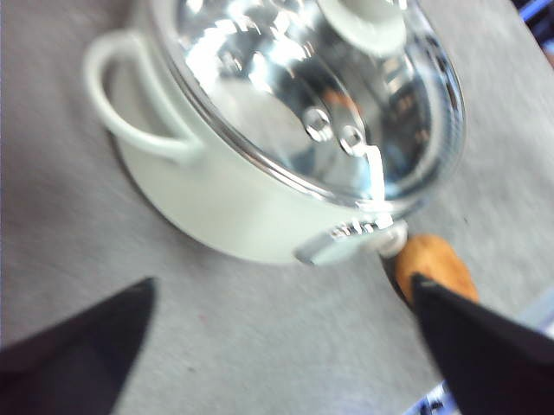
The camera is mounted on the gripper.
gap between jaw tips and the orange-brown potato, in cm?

28.6 cm.

